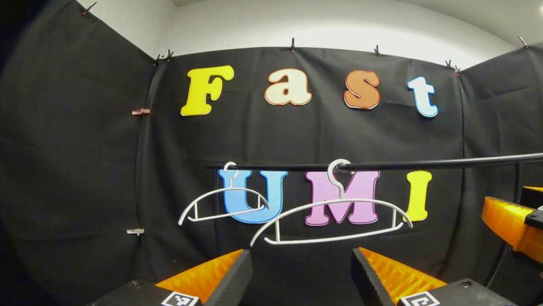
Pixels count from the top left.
Tell me which of the spot at (171, 61) and the spot at (417, 220) is more distant from the lens.
A) the spot at (171, 61) B) the spot at (417, 220)
A) the spot at (171, 61)

What depth does the camera see the spot at (159, 65) at?
A) 24.3 centimeters B) 41.1 centimeters C) 117.8 centimeters D) 69.6 centimeters
C) 117.8 centimeters

Is the spot at (172, 117) in excess of 200 centimeters from the lens?
A) Yes B) No
B) No

What's the distance to the spot at (299, 108) from the camera position?
A) 74.2 centimeters B) 150.6 centimeters C) 105.7 centimeters
C) 105.7 centimeters

Depth to the spot at (376, 38), please.
A) 61.4 centimeters B) 110.9 centimeters
B) 110.9 centimeters

